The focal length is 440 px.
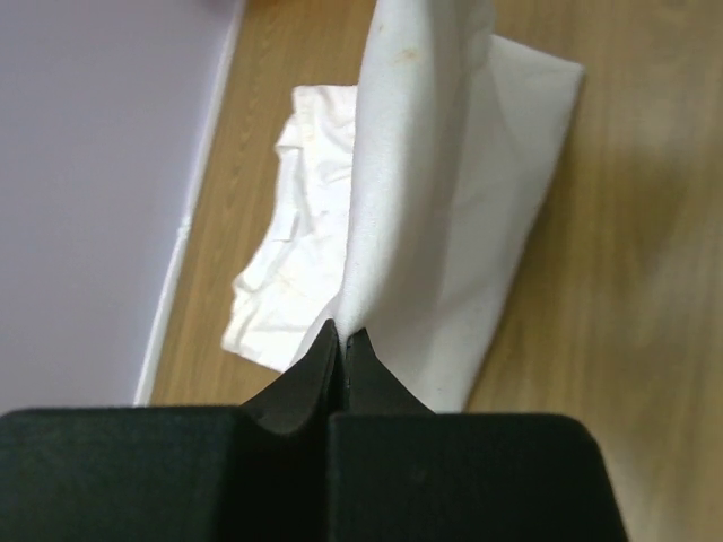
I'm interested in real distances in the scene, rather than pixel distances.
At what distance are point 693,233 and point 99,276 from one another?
1.688 feet

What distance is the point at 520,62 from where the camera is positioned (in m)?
0.29

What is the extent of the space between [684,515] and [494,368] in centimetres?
11.3

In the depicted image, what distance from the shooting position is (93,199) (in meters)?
0.45

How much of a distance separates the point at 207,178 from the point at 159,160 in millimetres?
58

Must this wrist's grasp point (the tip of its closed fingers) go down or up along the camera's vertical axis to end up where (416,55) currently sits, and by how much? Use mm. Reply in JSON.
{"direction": "up", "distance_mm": 94}

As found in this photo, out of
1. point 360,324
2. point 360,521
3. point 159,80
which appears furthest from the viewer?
point 159,80

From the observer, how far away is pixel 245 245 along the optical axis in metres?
0.44

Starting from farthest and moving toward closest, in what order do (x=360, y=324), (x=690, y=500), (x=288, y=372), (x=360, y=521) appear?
(x=690, y=500) → (x=360, y=324) → (x=288, y=372) → (x=360, y=521)

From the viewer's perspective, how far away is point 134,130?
47.8cm

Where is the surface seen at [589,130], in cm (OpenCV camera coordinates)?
(13.8, -9.0, 27.0)

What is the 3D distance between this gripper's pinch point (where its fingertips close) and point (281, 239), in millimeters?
268

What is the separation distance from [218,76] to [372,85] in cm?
46.2

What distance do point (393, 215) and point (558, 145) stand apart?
0.19 meters

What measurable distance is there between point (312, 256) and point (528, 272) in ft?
0.57

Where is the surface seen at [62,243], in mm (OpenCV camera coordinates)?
(-301, -33, 437)

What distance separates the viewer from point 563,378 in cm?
25.3

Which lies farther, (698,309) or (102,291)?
(102,291)

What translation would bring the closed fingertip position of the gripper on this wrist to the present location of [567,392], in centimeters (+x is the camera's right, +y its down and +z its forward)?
(12.2, 4.7, 10.1)

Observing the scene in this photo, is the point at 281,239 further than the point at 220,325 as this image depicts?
No

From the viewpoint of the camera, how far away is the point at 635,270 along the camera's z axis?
0.24 metres

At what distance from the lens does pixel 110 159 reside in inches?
18.19

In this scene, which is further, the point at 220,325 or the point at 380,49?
the point at 220,325

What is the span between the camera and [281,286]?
38.3 cm

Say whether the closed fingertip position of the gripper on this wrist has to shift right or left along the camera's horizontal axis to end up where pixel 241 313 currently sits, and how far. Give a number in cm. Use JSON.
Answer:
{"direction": "left", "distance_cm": 10.7}

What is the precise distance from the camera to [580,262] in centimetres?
25.9

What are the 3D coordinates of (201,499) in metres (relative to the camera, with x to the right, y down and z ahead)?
(-0.011, 0.016, 0.031)
